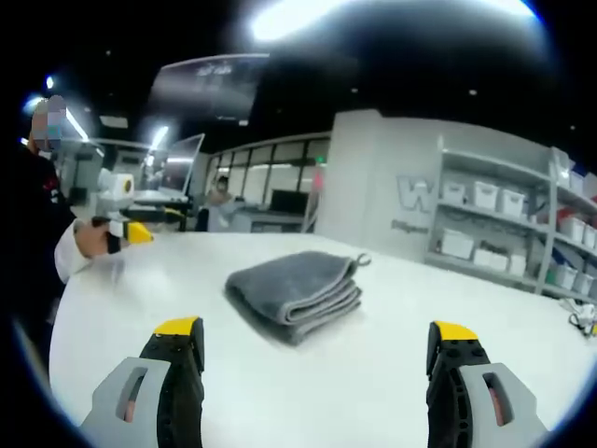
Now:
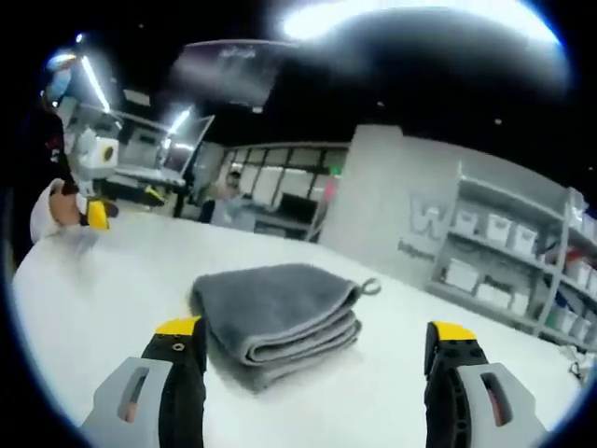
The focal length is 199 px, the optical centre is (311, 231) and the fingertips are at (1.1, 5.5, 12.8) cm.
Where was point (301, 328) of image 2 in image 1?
[317, 295]
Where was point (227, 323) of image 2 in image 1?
[263, 301]
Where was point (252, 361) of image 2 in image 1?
[288, 322]
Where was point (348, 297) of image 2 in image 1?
[347, 270]
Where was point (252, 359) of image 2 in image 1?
[288, 320]
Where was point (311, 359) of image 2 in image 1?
[329, 316]
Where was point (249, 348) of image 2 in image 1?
[286, 311]
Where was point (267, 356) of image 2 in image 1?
[298, 316]
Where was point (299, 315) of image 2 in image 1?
[314, 287]
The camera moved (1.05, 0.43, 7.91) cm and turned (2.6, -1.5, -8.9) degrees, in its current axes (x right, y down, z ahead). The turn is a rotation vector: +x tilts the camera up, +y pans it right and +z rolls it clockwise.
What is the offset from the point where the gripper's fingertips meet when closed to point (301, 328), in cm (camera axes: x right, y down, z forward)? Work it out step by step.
Match in image 1: (317, 295)
Lens distortion: too large to triangulate
Depth by eye ≈ 18.3 cm
Right of the camera ≈ -0.9 cm
Down from the camera ≈ 9.7 cm
From the fingertips = (right, down, depth) − fingertips = (-0.9, 9.7, 18.3) − (1.1, 5.5, 12.8) = (-2.0, 4.2, 5.5) cm
If I closed now, would that point be between the fingertips? no
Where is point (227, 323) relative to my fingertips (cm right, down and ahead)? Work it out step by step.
Match in image 1: (263, 301)
Lens distortion: too large to triangulate
Depth by eye ≈ 15.6 cm
Right of the camera ≈ -7.7 cm
Down from the camera ≈ 8.4 cm
From the fingertips = (right, down, depth) − fingertips = (-7.7, 8.4, 15.6) − (1.1, 5.5, 12.8) = (-8.8, 2.9, 2.8) cm
If I closed now, would that point be between the fingertips? no
